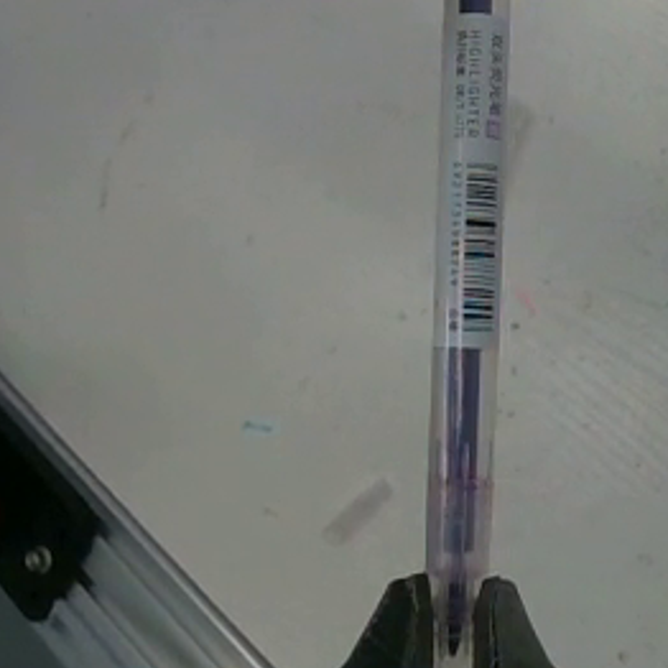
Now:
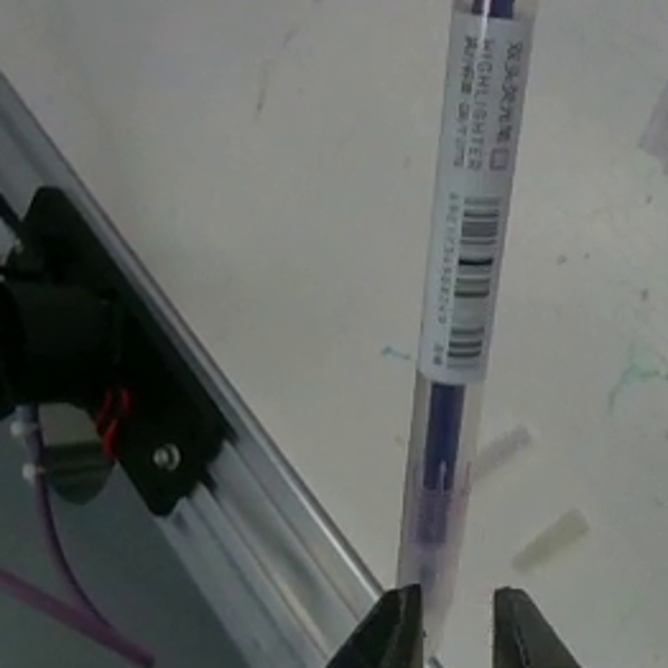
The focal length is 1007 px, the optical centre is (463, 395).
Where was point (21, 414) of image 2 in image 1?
out of view
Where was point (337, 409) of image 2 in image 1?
[205, 488]
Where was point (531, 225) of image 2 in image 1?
[370, 288]
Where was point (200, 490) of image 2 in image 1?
[76, 590]
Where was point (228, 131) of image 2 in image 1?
[73, 231]
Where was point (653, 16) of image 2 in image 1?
hidden
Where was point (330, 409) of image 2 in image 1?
[197, 489]
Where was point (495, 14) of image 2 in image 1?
moved
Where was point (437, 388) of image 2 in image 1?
moved
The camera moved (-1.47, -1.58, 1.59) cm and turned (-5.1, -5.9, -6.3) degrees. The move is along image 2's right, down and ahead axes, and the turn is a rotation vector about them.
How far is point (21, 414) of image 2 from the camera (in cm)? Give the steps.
In image 1: out of view, so can't triangulate
Estimated depth ~ 58.6 cm
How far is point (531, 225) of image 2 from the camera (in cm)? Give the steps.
In image 1: (370, 288)
Lens distortion: small
Corrected for the turn = (370, 288) rotated by (5.1, 5.9, 6.3) degrees = (491, 193)
Parallax in x = 491 - 531 = -40 px
Pixels from centre = 491 - 463 = 28 px
Depth = (focal length * move right - pixels from centre * move ahead) / parallax = (1007 * (-1.47) - 28 * 1.59) / (-40) = (-1480.29 - 44.52) / (-40) = -1524.81 / (-40) = 38.1 cm
